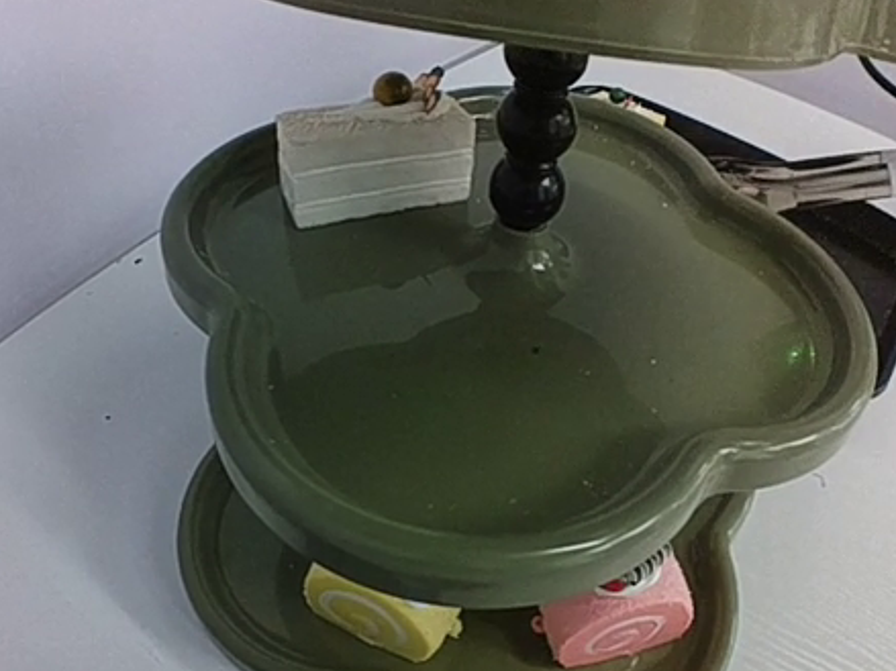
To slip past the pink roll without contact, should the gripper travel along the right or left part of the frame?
left

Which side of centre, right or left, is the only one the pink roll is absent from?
left

